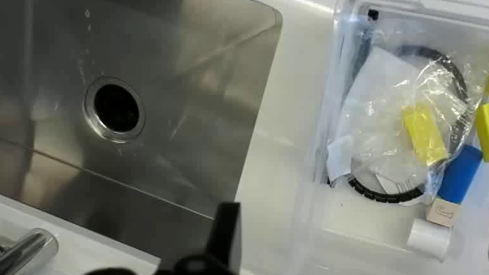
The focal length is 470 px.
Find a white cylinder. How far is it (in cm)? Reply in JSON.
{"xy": [430, 238], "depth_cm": 53.6}
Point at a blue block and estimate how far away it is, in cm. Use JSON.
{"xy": [460, 173], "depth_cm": 50.8}
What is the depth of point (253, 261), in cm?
66.8
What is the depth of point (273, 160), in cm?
59.4
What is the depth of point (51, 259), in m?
0.75
